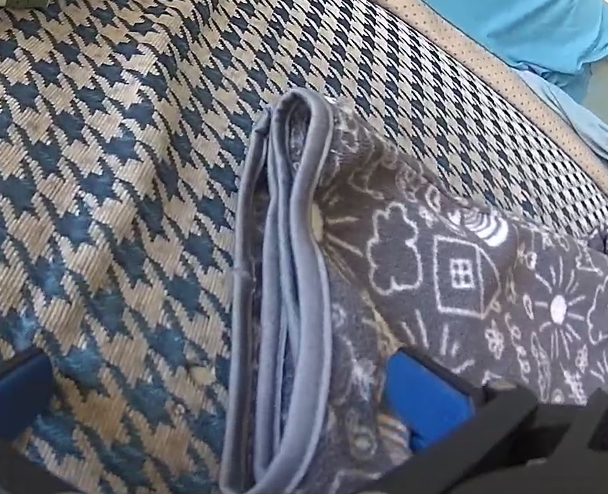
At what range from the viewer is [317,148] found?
196mm

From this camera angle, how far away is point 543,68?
523 mm

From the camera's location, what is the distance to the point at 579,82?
53.9 centimetres

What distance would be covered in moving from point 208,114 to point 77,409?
6.22 inches

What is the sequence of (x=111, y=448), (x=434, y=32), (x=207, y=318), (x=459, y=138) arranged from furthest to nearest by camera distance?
1. (x=434, y=32)
2. (x=459, y=138)
3. (x=207, y=318)
4. (x=111, y=448)

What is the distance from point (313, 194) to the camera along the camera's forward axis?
19.1 centimetres

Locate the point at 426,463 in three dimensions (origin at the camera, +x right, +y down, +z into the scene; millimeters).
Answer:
(20, 33, 73)

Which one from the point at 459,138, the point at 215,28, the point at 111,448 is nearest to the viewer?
the point at 111,448

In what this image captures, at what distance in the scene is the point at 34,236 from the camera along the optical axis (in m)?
0.157

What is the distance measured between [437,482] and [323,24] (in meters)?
0.359

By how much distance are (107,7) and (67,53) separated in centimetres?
5.6

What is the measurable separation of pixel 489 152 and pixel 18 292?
381 mm

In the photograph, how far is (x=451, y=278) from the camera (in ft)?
0.748

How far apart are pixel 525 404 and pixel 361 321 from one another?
95mm

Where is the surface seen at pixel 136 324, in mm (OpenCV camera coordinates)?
(-56, 26, 166)

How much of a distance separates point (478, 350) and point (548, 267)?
10.0 centimetres

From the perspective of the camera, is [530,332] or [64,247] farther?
[530,332]

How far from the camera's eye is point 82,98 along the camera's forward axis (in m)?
0.203

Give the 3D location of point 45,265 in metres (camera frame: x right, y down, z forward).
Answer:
(-0.084, 0.007, 0.155)

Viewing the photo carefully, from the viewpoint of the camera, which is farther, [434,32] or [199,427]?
[434,32]

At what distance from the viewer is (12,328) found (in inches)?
5.46

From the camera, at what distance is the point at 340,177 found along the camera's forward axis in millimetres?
208
